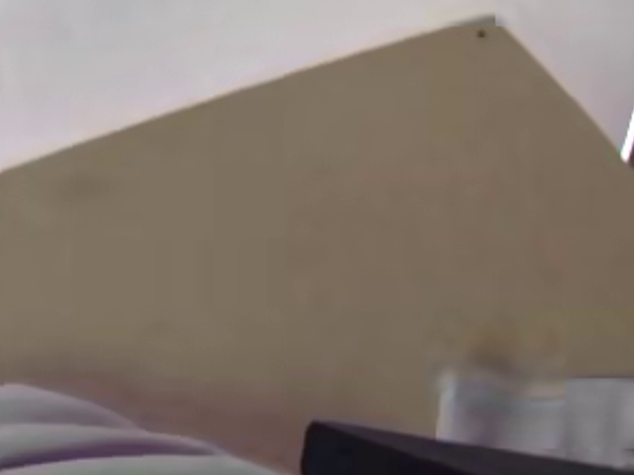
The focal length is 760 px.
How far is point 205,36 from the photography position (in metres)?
0.491

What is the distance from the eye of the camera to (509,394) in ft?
1.125

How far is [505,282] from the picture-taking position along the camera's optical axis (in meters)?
0.383

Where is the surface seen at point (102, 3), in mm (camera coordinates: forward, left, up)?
(443, 128, 148)

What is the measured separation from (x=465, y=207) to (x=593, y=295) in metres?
0.087

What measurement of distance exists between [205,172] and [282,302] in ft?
0.341

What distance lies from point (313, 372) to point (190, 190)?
0.139m

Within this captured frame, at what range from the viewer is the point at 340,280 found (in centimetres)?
38.9

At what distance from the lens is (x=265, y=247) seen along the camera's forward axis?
40.4cm

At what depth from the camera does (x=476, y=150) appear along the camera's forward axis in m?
0.441

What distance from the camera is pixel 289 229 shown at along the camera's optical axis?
1.350 feet

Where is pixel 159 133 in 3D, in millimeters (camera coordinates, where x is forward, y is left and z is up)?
(465, 98, 66)

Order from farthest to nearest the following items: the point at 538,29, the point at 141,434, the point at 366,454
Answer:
the point at 538,29 → the point at 141,434 → the point at 366,454

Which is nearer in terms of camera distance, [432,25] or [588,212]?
[588,212]

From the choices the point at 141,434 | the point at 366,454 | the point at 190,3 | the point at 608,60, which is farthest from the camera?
the point at 608,60

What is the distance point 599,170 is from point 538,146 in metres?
0.041

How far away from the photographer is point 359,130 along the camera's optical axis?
45.7cm

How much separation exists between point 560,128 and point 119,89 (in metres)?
0.288

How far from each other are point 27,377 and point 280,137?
0.206 metres

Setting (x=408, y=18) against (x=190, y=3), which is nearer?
(x=190, y=3)

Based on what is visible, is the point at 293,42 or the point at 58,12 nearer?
the point at 58,12

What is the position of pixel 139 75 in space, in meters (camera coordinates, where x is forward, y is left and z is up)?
(0.489, 0.115, 0.109)

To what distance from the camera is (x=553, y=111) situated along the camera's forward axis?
45.9 cm
